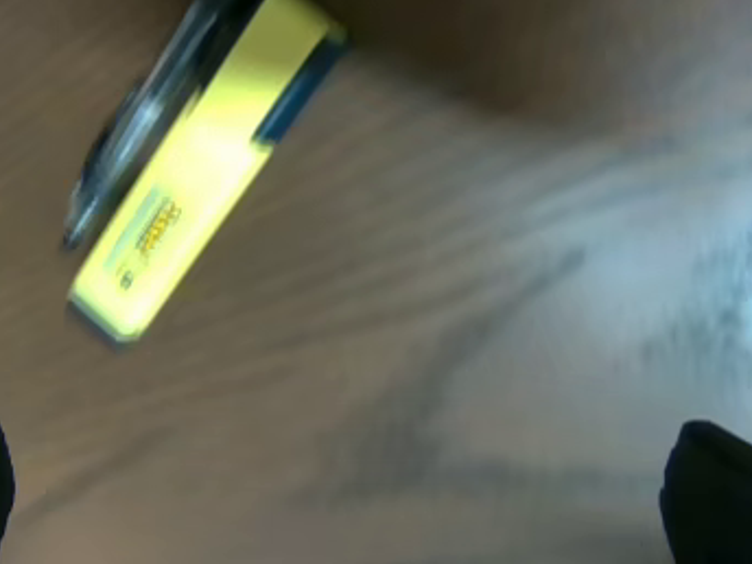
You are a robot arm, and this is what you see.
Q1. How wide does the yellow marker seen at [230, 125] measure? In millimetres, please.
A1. 25 mm wide.

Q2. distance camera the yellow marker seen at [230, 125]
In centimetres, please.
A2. I'd say 17.3 cm.

